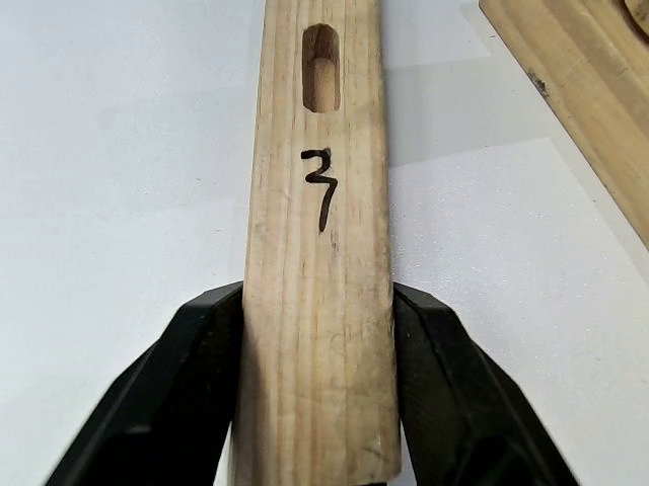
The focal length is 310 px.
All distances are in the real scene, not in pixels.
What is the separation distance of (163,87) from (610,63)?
0.18 metres

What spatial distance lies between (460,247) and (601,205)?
6.6 centimetres

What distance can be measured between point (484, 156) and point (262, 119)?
0.302 feet

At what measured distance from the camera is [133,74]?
136mm

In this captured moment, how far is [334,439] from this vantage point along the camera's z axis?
72 millimetres

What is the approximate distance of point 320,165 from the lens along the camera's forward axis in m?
0.10

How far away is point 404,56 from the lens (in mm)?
143

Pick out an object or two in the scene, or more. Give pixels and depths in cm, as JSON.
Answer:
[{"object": "leg", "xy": [320, 233], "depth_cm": 8.9}]

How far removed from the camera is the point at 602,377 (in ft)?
0.35

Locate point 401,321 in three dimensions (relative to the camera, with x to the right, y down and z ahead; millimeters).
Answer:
(20, 15, 80)

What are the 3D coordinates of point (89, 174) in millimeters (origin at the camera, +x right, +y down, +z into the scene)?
(-92, -36, 122)

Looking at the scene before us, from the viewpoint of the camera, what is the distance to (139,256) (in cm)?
11.4

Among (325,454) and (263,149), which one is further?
(263,149)

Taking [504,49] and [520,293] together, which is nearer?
[520,293]

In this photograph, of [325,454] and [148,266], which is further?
[148,266]

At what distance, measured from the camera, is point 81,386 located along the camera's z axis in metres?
0.10

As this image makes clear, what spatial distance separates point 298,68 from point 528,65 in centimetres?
11.3

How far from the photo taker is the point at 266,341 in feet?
0.26
